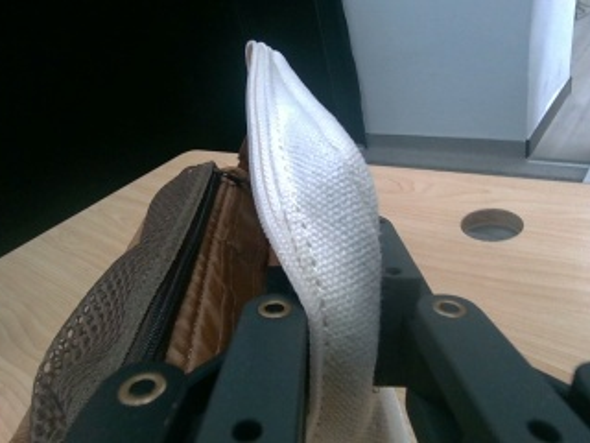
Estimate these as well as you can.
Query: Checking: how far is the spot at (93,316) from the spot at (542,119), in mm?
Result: My estimate is 2032 mm.
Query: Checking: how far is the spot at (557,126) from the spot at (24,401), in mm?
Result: My estimate is 2084 mm.
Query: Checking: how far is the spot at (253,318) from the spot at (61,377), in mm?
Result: My estimate is 52 mm.
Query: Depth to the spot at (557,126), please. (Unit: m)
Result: 1.760 m or so.
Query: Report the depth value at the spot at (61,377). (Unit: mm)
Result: I'd say 89 mm.
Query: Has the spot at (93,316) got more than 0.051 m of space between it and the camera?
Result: Yes.
